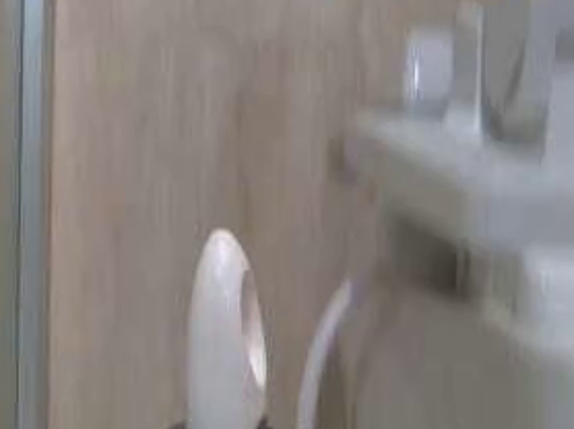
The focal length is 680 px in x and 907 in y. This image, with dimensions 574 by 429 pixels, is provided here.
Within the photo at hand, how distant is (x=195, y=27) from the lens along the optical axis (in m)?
0.78

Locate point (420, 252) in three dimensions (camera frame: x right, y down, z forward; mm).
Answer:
(110, 24, 587)

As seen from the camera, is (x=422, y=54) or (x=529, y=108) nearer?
(x=529, y=108)

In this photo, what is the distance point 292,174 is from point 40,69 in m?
0.29

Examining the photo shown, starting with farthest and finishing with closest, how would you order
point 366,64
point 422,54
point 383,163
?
1. point 366,64
2. point 422,54
3. point 383,163

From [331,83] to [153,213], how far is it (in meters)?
0.24

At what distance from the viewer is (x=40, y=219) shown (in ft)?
2.33

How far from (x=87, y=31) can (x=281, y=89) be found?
232 mm

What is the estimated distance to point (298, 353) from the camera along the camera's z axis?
0.78 meters

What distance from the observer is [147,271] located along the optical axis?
0.75 metres

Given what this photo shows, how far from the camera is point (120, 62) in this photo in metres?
0.76

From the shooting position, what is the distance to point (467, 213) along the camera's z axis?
0.32 metres

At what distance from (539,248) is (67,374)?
0.56 m

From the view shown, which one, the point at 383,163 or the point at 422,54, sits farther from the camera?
the point at 422,54

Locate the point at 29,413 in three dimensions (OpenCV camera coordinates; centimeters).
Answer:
(-28.5, 16.4, 70.2)

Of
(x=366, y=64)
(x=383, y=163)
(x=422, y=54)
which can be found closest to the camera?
(x=383, y=163)

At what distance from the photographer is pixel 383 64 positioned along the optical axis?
81.5 centimetres

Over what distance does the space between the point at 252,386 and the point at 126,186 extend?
60.1cm

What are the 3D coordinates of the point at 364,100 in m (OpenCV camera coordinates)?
(0.086, -0.101, 0.808)

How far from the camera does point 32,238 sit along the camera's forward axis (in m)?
0.70

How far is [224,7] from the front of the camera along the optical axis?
78.6 cm

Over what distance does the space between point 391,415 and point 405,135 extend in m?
0.20
